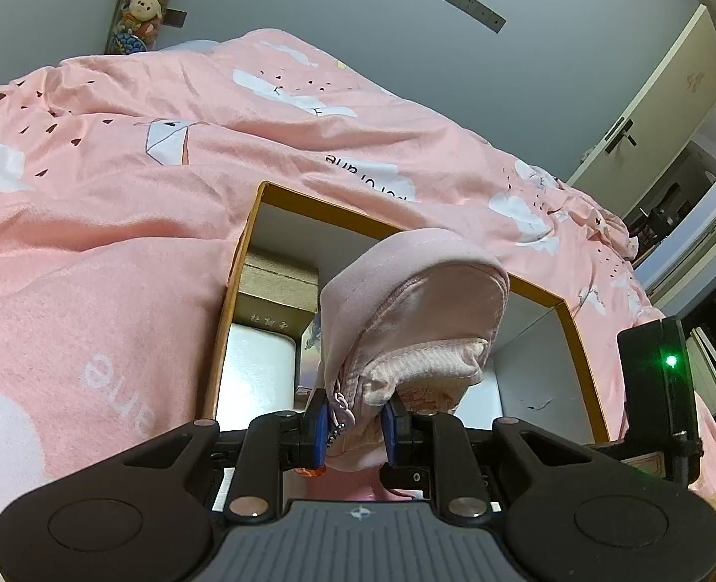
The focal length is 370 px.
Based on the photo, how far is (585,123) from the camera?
5.481ft

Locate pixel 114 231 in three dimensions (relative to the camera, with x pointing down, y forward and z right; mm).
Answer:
(-43, 211, -165)

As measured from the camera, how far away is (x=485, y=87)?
5.537 ft

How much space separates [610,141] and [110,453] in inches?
90.51

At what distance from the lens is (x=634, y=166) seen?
1.722 meters

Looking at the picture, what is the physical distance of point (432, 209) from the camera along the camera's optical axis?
1.613 feet

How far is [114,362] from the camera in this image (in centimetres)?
14.7

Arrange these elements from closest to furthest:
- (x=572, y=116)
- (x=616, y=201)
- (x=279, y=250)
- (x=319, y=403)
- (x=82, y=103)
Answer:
1. (x=319, y=403)
2. (x=279, y=250)
3. (x=82, y=103)
4. (x=572, y=116)
5. (x=616, y=201)

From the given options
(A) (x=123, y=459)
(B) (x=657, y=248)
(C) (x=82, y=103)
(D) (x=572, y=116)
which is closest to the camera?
(A) (x=123, y=459)

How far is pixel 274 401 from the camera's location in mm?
233

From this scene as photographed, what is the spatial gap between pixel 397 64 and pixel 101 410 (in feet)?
6.413

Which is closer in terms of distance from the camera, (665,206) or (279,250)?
(279,250)

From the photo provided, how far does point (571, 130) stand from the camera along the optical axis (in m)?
1.718

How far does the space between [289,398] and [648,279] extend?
3674 mm

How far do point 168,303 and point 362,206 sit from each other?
0.954 ft

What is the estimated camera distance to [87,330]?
143 mm

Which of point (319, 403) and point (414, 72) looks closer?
point (319, 403)

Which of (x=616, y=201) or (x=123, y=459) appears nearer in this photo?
(x=123, y=459)

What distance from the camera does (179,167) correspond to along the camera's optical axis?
0.285m

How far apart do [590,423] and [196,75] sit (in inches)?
23.84

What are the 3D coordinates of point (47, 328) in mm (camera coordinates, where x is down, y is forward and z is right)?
(15, 126, -143)

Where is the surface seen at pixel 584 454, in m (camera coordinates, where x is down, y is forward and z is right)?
(0.037, 0.069, 0.053)

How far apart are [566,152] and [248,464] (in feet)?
7.533
